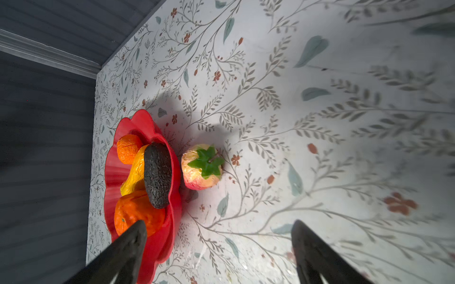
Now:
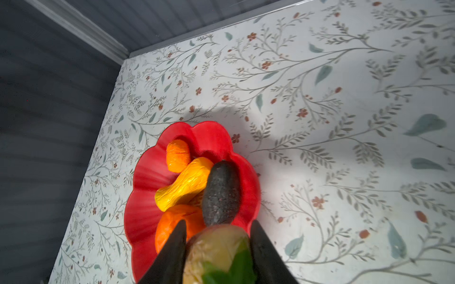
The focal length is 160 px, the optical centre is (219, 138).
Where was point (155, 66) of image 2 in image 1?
[116, 72]
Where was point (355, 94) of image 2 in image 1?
[253, 39]
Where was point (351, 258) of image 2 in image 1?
[263, 204]
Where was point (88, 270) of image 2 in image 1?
hidden
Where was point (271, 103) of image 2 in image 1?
[194, 75]
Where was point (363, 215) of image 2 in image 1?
[268, 161]
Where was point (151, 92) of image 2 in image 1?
[117, 97]
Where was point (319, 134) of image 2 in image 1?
[230, 93]
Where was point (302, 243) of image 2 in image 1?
[228, 201]
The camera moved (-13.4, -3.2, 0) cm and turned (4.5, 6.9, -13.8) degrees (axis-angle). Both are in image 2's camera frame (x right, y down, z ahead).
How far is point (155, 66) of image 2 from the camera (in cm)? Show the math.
Match in image 1: (116, 72)
Lens distortion: small, but non-square pixels can throw off triangulation
Estimated depth ≈ 46.1 cm
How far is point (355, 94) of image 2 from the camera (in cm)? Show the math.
Match in image 1: (253, 39)
Lens distortion: small, but non-square pixels can throw off triangulation
Estimated depth ≈ 20.5 cm
